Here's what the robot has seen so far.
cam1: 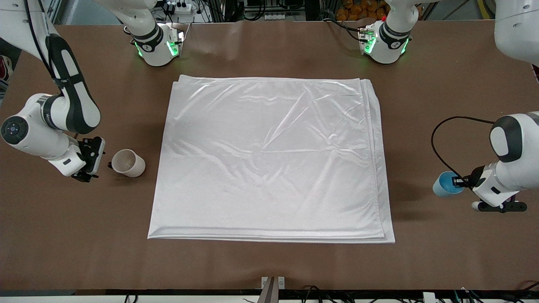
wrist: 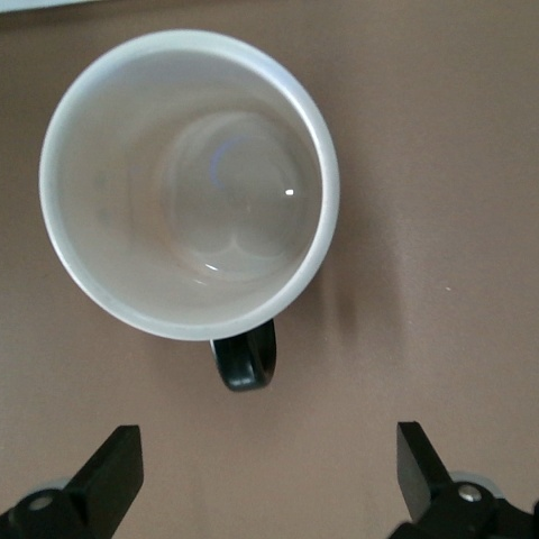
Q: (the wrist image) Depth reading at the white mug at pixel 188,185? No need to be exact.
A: The white mug at pixel 188,185 sits about 22 cm away.
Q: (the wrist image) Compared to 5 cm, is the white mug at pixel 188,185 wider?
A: Yes.
